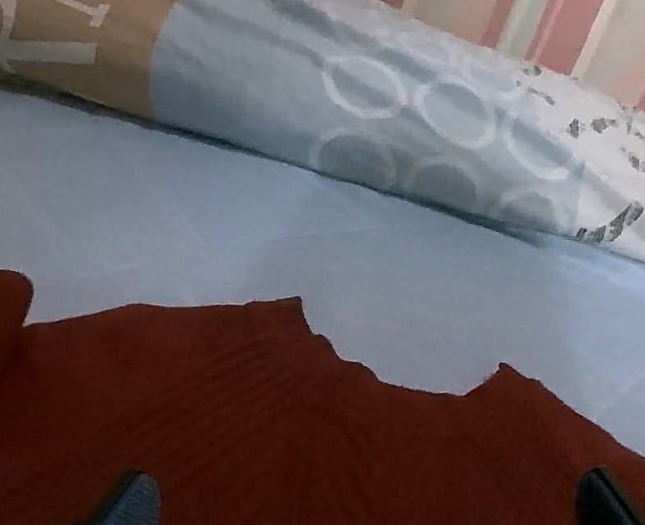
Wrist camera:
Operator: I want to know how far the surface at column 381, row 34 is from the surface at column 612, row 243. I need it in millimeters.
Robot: 357 millimeters
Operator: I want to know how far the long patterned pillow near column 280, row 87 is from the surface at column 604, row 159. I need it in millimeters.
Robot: 401 millimeters
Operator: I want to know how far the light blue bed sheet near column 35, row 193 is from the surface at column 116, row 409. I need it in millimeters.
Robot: 243 millimeters
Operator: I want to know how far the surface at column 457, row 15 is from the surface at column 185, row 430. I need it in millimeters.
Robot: 1380 millimeters
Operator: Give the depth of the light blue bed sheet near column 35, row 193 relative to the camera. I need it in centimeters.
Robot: 36.9 centimeters
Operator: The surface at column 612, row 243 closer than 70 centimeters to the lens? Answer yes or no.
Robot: Yes
